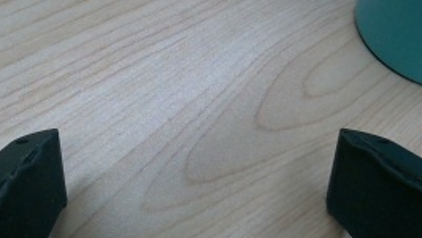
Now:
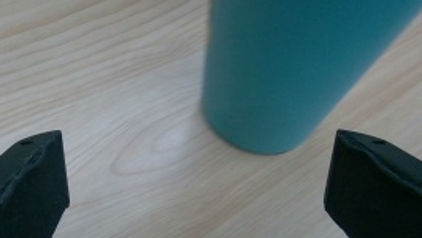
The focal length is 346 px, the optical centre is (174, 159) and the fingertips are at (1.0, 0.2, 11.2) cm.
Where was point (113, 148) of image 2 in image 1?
[251, 93]
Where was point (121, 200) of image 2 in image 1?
[277, 167]
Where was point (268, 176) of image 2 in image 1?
out of view
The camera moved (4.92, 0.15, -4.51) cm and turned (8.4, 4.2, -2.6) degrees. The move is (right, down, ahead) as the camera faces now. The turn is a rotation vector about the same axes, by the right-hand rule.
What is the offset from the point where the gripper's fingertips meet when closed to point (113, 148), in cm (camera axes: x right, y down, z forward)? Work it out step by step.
Match in image 1: (251, 93)
Lens distortion: small
Corrected for the turn = (251, 93) rotated by (-8.4, -4.2, 2.6) degrees = (225, 148)
Parallax in x = 225 - 113 = 112 px
Pixels from centre = 225 - 174 = 51 px
Depth = (focal length * move right - pixels from centre * move ahead) / parallax = (346 * 4.92 - 51 * (-4.51)) / 112 = (1702.32 - (-230.01)) / 112 = 1932.33 / 112 = 17.3 cm
Right of the camera = (x - centre x) * depth / focal length = (113 - 174) * 17.3 / 346 = -3.0 cm
Down from the camera = (y - centre y) * depth / focal length = (148 - 159) * 17.3 / 346 = -0.6 cm
From the fingertips = (right, down, depth) - fingertips = (-3.0, -0.6, 17.3) - (1.0, 0.2, 11.2) = (-4.0, -0.8, 6.1) cm
Between the fingers? no
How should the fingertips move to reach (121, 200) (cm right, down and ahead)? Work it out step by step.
Match in image 1: (277, 167)
Lens distortion: small
Corrected for the turn = (277, 167) rotated by (-8.4, -4.2, 2.6) degrees = (250, 222)
Parallax in x = 250 - 121 = 129 px
Pixels from centre = 250 - 174 = 76 px
Depth = (focal length * move right - pixels from centre * move ahead) / parallax = (346 * 4.92 - 76 * (-4.51)) / 129 = (1702.32 - (-342.76)) / 129 = 2045.08 / 129 = 15.9 cm
Right of the camera = (x - centre x) * depth / focal length = (121 - 174) * 15.9 / 346 = -2.4 cm
Down from the camera = (y - centre y) * depth / focal length = (200 - 159) * 15.9 / 346 = 1.9 cm
From the fingertips = (right, down, depth) - fingertips = (-2.4, 1.9, 15.9) - (1.0, 0.2, 11.2) = (-3.4, 1.7, 4.7) cm
Between the fingers? no
